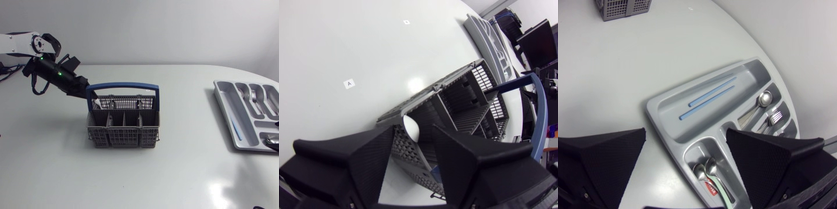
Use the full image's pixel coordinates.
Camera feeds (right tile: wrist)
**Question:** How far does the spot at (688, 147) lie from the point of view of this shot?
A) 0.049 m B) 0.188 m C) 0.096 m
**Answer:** B)

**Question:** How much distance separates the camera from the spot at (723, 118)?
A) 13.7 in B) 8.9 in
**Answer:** B)

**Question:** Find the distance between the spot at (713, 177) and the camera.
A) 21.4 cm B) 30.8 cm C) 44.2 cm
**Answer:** A)

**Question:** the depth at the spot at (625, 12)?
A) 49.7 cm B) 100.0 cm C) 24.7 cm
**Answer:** C)

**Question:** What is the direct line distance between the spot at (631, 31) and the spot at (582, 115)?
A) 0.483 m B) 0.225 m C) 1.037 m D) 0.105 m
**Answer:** B)

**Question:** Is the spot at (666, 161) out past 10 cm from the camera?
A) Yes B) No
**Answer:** A)

